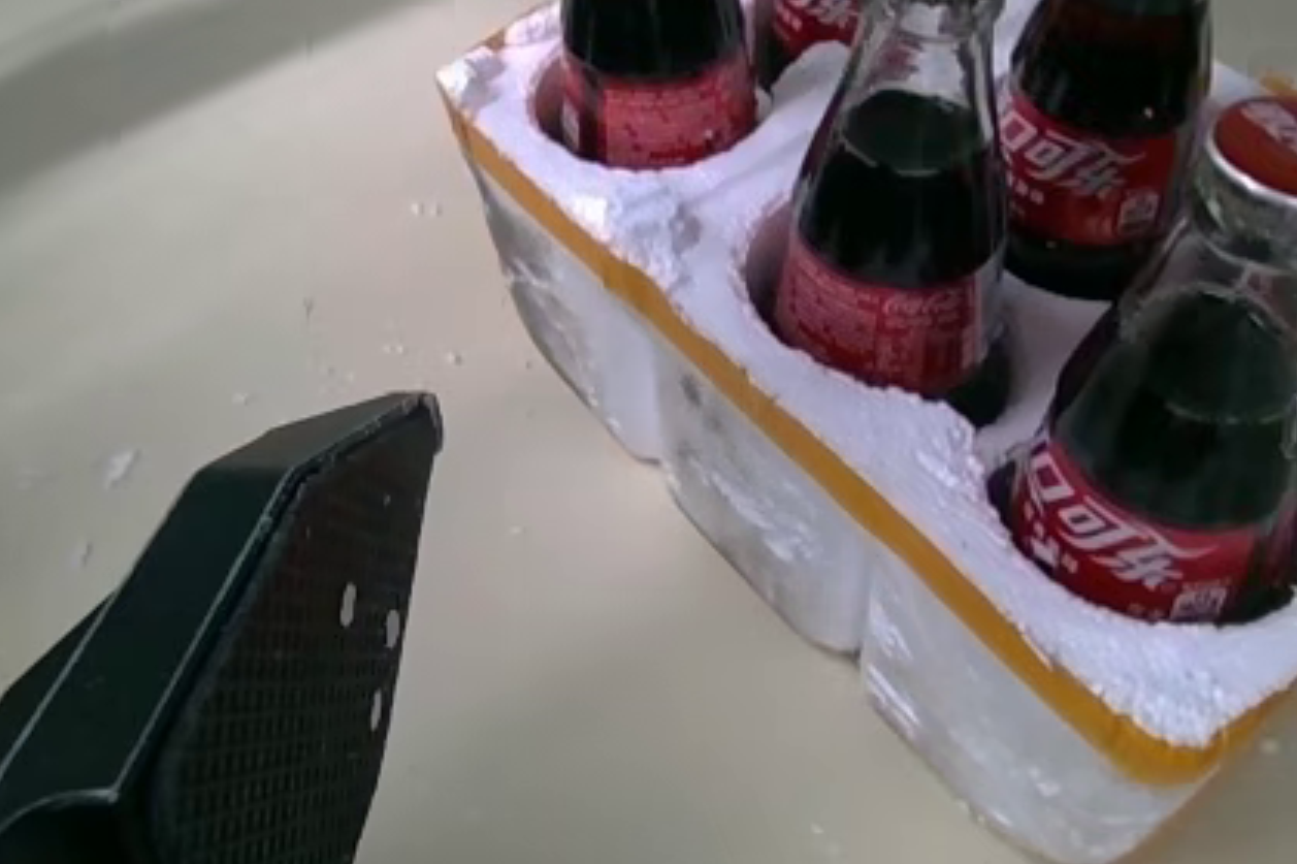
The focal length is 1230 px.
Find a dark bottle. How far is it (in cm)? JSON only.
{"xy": [1112, 57], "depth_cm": 27.8}
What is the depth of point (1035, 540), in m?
0.240
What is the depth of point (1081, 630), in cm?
21.8
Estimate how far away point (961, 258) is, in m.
0.251
